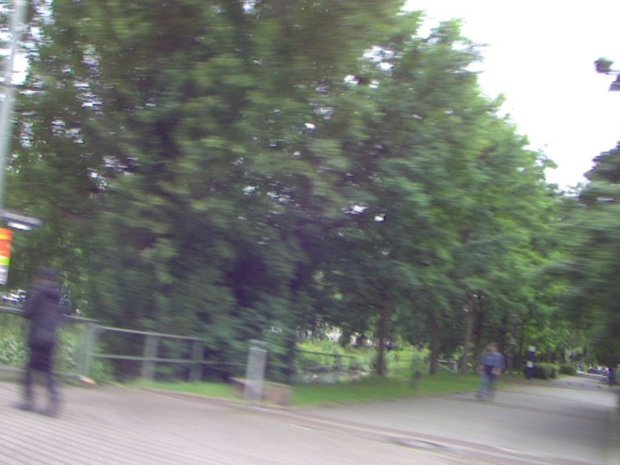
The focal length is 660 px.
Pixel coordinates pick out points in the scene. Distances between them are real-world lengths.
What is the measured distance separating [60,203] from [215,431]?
8.57 meters

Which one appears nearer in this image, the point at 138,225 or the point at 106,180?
the point at 138,225

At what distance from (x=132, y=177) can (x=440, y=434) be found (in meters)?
6.83

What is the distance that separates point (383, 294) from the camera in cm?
2682

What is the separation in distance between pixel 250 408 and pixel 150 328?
3.67m

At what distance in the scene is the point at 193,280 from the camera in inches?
524

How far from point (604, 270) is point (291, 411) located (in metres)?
5.98

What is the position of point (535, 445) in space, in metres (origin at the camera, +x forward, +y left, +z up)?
(10.83, -3.57, -3.30)

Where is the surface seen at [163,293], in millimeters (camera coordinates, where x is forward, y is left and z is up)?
(13214, 3019, -1182)

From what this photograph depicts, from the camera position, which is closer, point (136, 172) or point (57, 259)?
point (136, 172)

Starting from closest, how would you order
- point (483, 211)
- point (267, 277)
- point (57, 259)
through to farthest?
point (57, 259) < point (267, 277) < point (483, 211)

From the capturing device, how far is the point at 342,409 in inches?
510

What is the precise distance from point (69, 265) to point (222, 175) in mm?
5603

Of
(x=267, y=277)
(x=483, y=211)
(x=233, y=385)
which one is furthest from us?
(x=483, y=211)

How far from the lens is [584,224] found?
42.9ft

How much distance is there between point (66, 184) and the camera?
1286cm

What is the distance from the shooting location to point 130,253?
41.2ft

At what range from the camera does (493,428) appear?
502 inches

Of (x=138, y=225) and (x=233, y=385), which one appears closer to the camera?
(x=138, y=225)

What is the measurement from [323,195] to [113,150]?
182 inches

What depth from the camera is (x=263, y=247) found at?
16.4 meters

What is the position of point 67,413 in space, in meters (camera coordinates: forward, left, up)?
(7.33, 2.86, -2.04)

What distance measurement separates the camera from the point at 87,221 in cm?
1282
